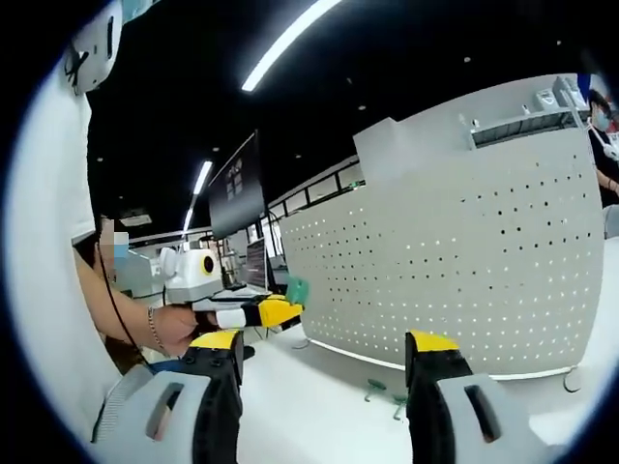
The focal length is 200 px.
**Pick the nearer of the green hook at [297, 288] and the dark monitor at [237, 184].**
green hook

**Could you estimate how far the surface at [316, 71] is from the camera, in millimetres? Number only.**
1706

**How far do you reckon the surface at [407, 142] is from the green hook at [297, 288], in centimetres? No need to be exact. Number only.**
297

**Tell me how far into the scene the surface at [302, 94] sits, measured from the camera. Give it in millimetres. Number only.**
2051

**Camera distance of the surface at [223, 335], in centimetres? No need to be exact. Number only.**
10

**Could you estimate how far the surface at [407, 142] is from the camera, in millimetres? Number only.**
2508

